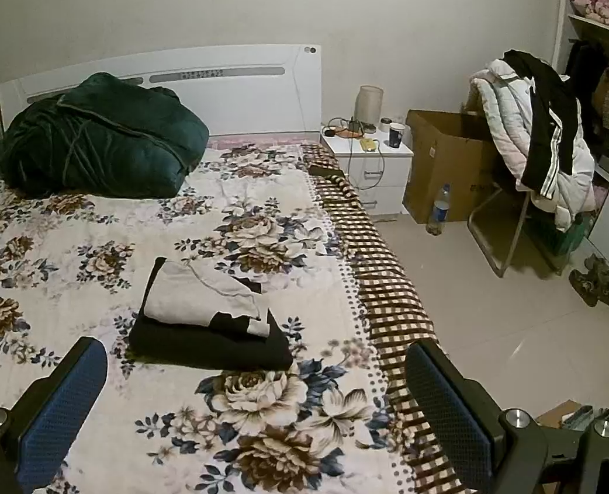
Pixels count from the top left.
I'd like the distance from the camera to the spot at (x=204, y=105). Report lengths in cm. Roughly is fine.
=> Depth: 180 centimetres.
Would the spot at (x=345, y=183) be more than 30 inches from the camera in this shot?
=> yes
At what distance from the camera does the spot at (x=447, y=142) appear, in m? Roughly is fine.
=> It's 1.86 metres away.
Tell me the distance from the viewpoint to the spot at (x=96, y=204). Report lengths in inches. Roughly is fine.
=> Depth: 49 inches.
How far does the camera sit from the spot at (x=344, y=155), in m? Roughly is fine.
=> The depth is 1.85 metres.
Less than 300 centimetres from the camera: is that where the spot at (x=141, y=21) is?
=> yes
